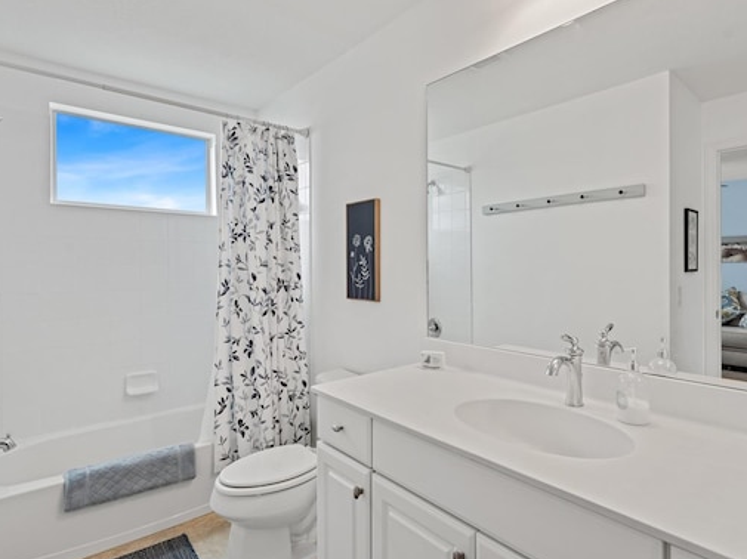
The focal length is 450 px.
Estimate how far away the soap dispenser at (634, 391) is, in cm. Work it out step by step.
Opposite edges: (631, 347), (640, 426)
Real span ≈ 20.6 cm
Apparent span = √((640 - 631)² + (426 - 347)²) = 80 px
Depth = focal length · real span / apparent span = 450 · 20.6 / 80 = 115.9 cm
